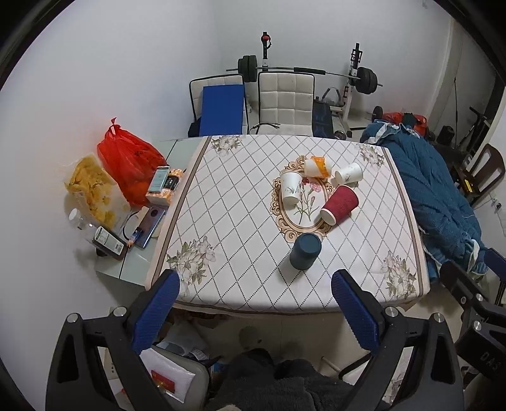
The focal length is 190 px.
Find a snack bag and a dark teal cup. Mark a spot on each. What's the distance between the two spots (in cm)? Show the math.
Snack bag: at (92, 190), depth: about 43.7 cm
Dark teal cup: at (305, 251), depth: about 41.0 cm
Gap in the image plane: about 62.7 cm
Depth gap = 43.7 - 41.0 = 2.7 cm
Total distance = sqrt(gap in the image plane^2 + depth gap^2) = sqrt(62.7^2 + 2.7^2) = 62.8 cm
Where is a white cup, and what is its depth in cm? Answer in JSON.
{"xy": [290, 187], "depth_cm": 56.5}
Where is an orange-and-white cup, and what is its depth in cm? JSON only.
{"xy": [317, 167], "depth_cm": 60.1}
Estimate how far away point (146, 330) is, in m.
0.067
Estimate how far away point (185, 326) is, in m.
0.973
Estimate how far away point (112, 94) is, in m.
0.491
